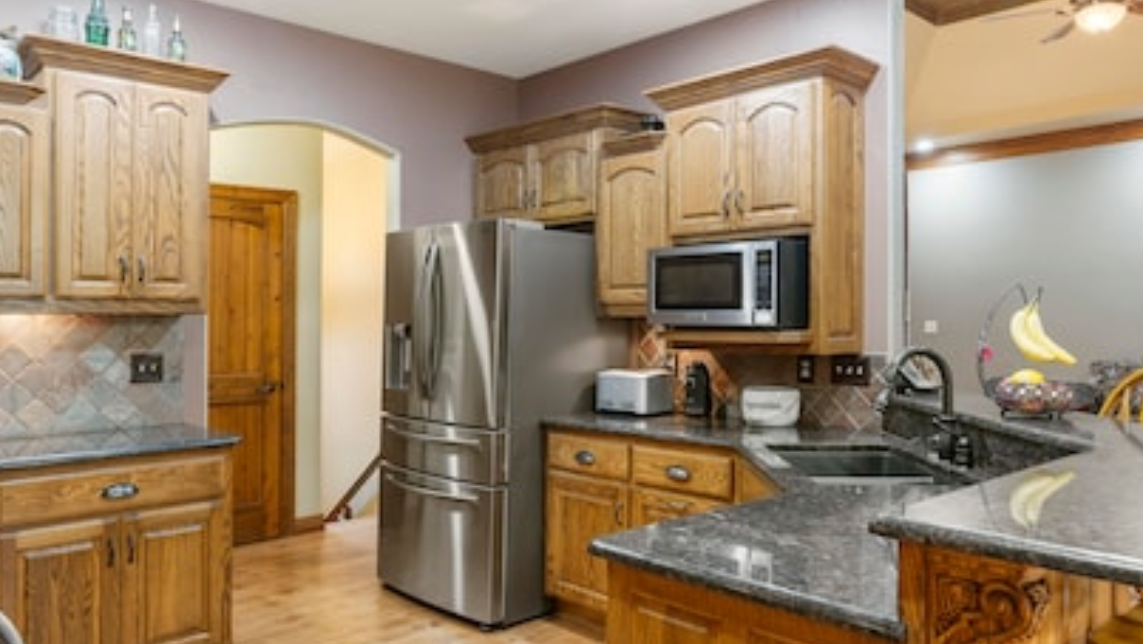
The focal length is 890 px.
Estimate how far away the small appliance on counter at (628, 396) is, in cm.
406.2
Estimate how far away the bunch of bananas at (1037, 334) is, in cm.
316.2
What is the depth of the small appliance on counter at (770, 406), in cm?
370.3
